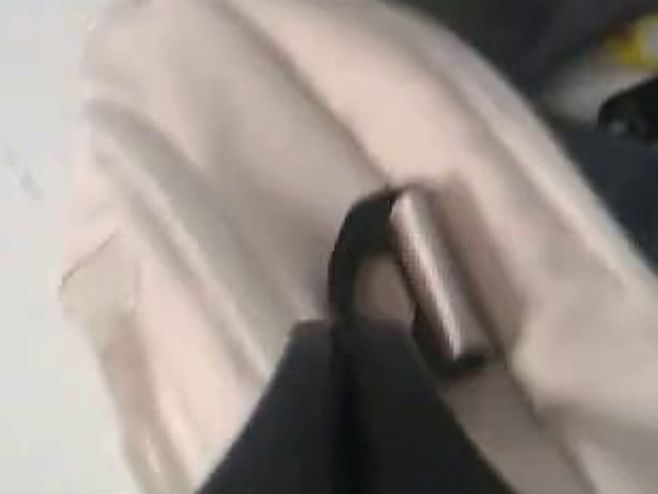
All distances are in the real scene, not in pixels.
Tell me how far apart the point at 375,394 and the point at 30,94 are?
41.7cm

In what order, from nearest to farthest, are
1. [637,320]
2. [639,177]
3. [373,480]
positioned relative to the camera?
[373,480]
[637,320]
[639,177]

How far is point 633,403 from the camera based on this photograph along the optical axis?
0.701ft

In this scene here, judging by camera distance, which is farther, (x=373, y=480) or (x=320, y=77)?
(x=320, y=77)

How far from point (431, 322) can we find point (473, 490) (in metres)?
0.14

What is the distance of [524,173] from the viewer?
22.9 cm

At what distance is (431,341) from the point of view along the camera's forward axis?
0.742 ft

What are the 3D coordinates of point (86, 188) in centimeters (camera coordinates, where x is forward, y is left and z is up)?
(25.8, 6.0, 1.4)

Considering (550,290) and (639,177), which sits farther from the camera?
(639,177)

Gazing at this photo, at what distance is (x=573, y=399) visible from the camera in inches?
8.70

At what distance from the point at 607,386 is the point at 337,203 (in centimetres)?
7.3

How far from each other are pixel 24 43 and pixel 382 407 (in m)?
0.44

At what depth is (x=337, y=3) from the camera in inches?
10.39

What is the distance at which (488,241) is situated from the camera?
0.23 metres

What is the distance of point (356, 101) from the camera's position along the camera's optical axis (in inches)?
9.94

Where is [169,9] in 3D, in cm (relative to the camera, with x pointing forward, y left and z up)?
(27.5, 4.3, 6.3)

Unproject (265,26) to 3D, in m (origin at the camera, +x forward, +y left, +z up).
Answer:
(0.267, 0.017, 0.057)

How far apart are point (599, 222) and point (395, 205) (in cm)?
4.4

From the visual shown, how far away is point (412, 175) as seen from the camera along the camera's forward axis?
243 mm

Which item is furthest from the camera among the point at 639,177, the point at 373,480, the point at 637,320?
the point at 639,177

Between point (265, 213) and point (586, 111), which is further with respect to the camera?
point (586, 111)

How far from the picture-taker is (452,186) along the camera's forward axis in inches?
9.29

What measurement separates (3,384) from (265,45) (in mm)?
227
